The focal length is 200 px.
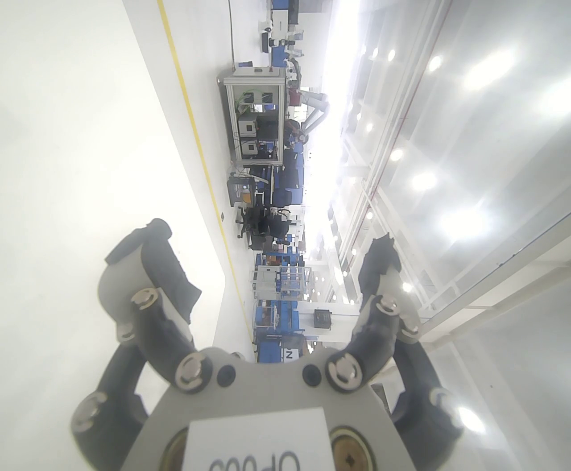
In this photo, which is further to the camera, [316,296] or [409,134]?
[316,296]

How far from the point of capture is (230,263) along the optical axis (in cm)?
362.5

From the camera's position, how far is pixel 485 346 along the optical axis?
14.336ft

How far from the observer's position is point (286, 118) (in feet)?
11.84

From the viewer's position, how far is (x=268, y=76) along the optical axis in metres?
2.80

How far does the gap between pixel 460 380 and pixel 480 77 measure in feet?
20.19

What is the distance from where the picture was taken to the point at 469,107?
3524 mm

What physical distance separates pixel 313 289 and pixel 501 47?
7.08 meters

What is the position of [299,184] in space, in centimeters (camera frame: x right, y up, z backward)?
(44.7, 89.4, -357.2)

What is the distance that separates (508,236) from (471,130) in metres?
1.94

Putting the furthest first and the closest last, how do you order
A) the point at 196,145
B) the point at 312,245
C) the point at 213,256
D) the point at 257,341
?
the point at 312,245
the point at 257,341
the point at 196,145
the point at 213,256

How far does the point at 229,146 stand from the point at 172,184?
326.3 cm

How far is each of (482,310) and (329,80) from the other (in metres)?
6.75

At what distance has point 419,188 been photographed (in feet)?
15.82

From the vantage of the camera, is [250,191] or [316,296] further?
[316,296]

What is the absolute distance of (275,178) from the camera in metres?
3.71

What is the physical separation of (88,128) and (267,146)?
11.661ft

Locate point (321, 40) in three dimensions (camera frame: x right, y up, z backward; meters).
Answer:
(1.110, 4.562, -4.691)

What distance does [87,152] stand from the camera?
0.886 ft

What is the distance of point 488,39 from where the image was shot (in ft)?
10.35

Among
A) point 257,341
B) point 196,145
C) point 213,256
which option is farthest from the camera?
point 257,341

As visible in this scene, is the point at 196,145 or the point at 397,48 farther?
the point at 397,48

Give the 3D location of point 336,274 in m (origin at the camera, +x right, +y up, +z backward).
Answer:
(2.353, -1.521, -7.556)
